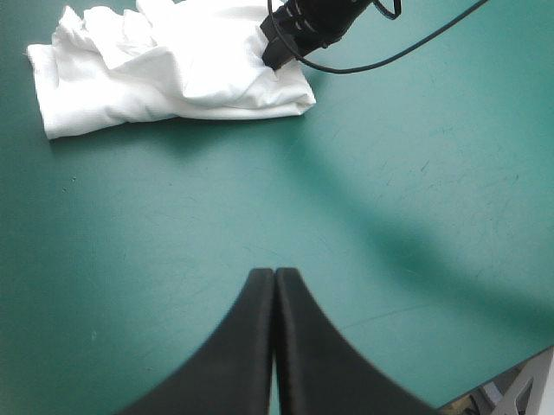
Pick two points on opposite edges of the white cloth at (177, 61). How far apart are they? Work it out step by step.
True size ≈ 23.5 cm
Endpoints: (33, 75), (262, 53)
Apparent size = sqrt((262 - 33)^2 + (75 - 53)^2) = 230 px
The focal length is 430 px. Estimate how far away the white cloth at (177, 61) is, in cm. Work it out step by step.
Distance from the camera = focal length * true size / apparent size = 430 * 23.5 / 230 = 43.9 cm
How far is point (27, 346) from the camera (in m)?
0.341
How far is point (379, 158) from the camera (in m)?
0.493
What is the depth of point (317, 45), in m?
0.442
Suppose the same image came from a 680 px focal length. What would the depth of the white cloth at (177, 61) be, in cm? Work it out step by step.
Distance from the camera = focal length * true size / apparent size = 680 * 23.5 / 230 = 69.5 cm
